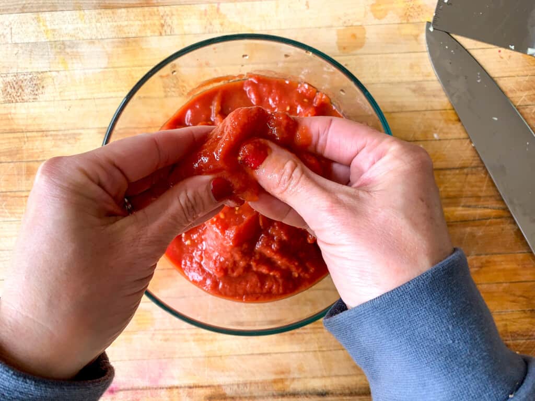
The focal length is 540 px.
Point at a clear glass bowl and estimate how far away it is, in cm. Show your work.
Pixel: (199, 79)
Edge pixels: (233, 333), (240, 36)
Apparent size = sqrt((240 - 233)^2 + (333 - 36)^2) = 297 px
True size ≈ 21.8 cm
Distance = focal length * true size / apparent size = 540 * 21.8 / 297 = 39.6 cm
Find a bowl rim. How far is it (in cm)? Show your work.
Pixel: (230, 39)
Edge pixels: (230, 332), (249, 33)
Apparent size = sqrt((249 - 230)^2 + (332 - 33)^2) = 300 px
True size ≈ 20.8 cm
Distance = focal length * true size / apparent size = 540 * 20.8 / 300 = 37.4 cm
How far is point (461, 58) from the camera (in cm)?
40.8
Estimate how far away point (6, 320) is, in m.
0.260
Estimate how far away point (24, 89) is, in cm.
41.1
